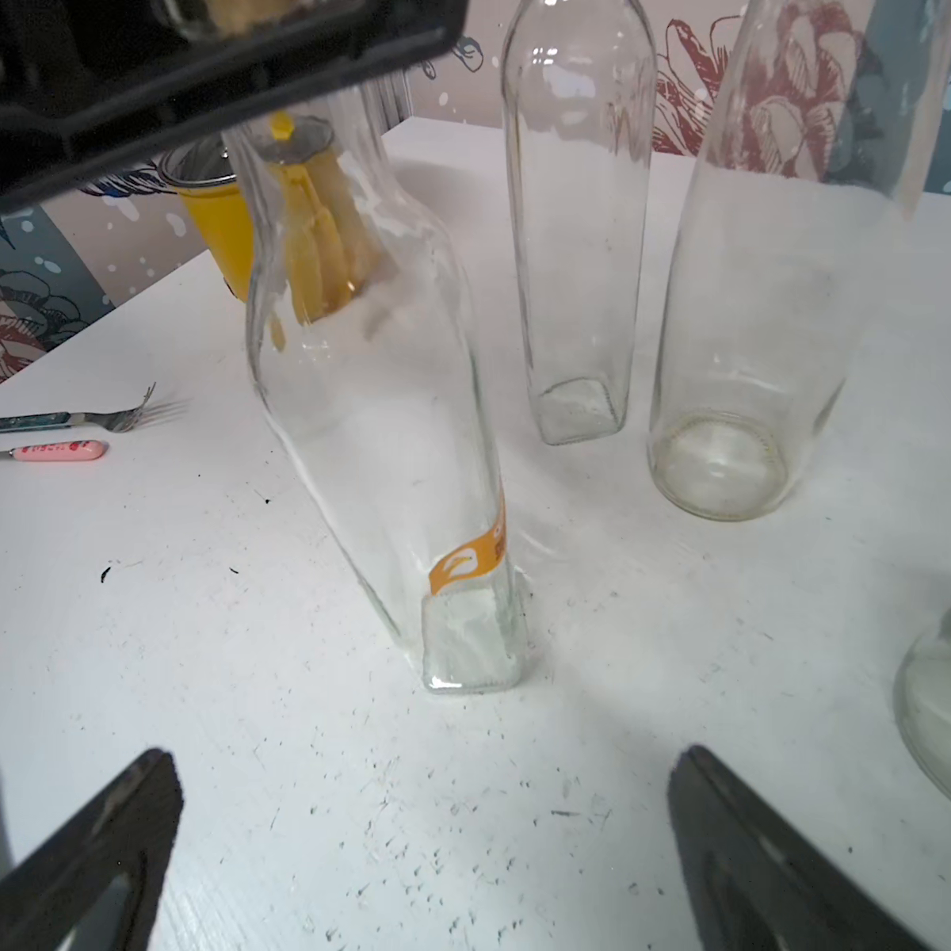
Q1. You're trying to reach the bottle at (579, 47). Move left or right?
A1. right

Q2. Report fingertip-to-fork range. Give it in m. Just the number.
A2. 0.442

Q3. Given the gripper's current pointing direction, how far ahead of the fingertips is the bottle at (579, 47)? Give it in m. Just the number.
A3. 0.177

